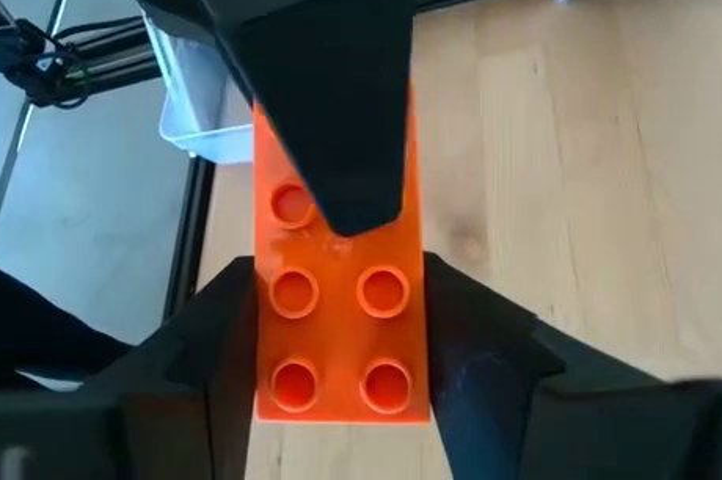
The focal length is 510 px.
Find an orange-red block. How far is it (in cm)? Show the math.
Location: (341, 367)
Opposite edges: (256, 265), (421, 263)
Size in pixels = √((421 − 256)² + (265 − 263)²) = 165 px
Physical size ≈ 3.1 cm
Distance from the camera = focal length × physical size / size in pixels = 510 × 3.1 / 165 = 9.6 cm
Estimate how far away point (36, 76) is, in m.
0.587
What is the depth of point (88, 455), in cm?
3.6
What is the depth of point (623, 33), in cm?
34.7
